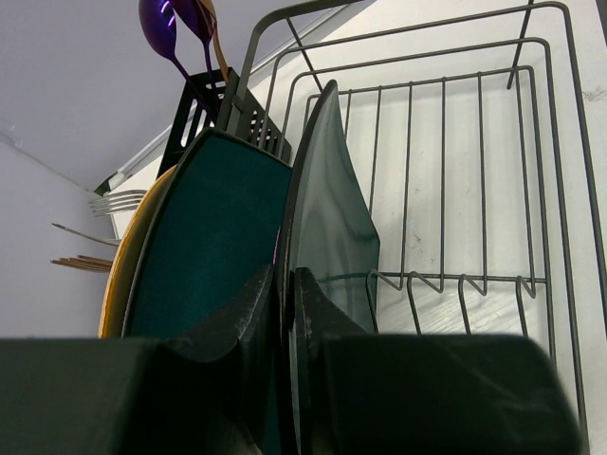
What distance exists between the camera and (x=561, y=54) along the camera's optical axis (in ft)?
1.085

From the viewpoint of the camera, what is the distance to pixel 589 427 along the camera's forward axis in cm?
23.5

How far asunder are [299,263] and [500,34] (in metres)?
0.364

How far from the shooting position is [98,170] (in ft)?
1.635

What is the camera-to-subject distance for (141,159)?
19.85 inches

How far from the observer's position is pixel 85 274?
0.420 m

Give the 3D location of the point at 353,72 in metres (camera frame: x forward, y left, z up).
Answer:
(0.414, -0.061, 0.180)

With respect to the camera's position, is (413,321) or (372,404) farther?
(413,321)

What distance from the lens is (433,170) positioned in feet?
1.097

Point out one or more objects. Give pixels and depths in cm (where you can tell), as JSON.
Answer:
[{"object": "rounded-square teal plate", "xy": [210, 238], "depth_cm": 18.7}, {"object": "rack", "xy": [474, 190], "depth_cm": 31.6}, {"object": "cutlery basket", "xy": [213, 105]}, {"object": "round dark-rimmed teal plate", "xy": [327, 218]}, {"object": "beige plate", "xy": [126, 270], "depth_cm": 16.0}]

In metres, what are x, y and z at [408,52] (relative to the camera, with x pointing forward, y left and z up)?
(0.396, -0.118, 0.195)

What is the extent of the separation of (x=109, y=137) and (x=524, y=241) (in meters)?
0.478

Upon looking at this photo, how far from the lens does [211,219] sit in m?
0.189

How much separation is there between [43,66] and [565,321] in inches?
20.63

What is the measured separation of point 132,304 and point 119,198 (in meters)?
0.129

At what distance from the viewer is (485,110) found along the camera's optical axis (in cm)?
33.9

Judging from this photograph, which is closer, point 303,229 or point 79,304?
point 303,229

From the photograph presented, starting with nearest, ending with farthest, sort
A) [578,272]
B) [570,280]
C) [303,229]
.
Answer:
[303,229] → [570,280] → [578,272]
